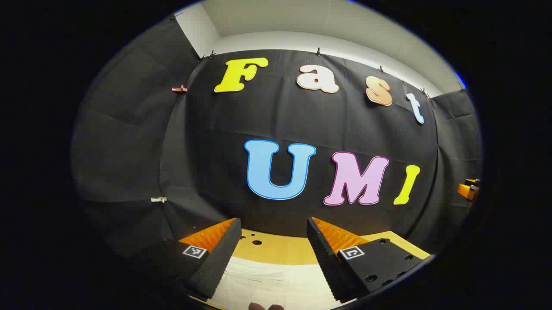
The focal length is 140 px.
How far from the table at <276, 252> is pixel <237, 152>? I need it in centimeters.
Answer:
Approximately 63.7 cm
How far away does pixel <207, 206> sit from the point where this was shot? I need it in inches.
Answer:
Approximately 28.8 in
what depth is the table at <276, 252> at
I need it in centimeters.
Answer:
Approximately 56.4 cm
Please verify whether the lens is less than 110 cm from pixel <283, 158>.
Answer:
Yep
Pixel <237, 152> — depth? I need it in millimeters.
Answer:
Approximately 674 mm
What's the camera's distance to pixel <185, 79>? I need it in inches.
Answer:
Approximately 30.2 in
